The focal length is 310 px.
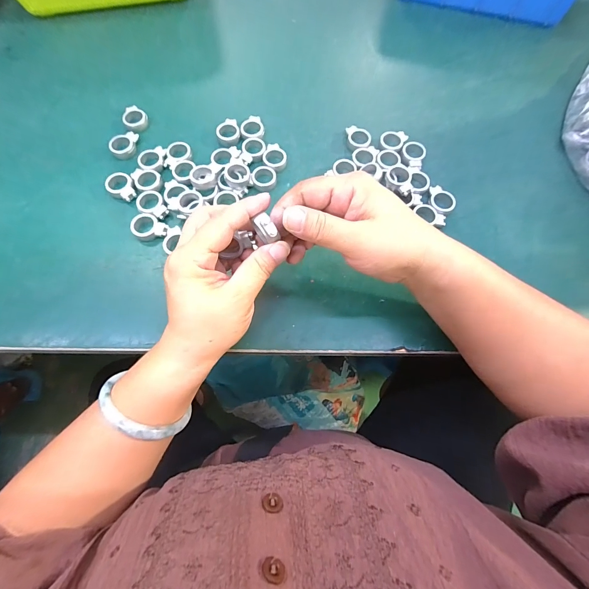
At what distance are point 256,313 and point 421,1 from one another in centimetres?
49.9

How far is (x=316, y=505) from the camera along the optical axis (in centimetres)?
19.8

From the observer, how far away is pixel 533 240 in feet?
1.02

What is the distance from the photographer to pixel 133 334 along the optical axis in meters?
0.27

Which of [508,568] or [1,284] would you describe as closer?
[508,568]

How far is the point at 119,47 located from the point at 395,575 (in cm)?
59.6

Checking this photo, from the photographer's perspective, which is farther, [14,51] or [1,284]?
[14,51]

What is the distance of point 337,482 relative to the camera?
0.21 m

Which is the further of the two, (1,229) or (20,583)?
(1,229)

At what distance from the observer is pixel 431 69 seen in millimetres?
388

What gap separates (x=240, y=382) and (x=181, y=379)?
359 mm

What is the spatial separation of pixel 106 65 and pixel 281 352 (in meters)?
0.43

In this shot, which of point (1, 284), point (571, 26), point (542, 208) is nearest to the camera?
point (1, 284)

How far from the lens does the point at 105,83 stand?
0.38 m

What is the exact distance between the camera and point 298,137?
353 mm

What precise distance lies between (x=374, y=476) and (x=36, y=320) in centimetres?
30.8

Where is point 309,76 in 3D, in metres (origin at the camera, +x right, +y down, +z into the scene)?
(0.019, -0.275, 0.387)

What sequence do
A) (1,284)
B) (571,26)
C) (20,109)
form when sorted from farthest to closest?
1. (571,26)
2. (20,109)
3. (1,284)

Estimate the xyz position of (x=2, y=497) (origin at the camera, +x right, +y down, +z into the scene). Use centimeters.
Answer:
(-20.6, 14.3, 21.5)

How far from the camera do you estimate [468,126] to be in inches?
14.27

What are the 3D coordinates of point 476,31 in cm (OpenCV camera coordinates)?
(24.4, -35.2, 41.0)

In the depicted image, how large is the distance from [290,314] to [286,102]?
0.878 feet

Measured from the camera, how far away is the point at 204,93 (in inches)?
14.70
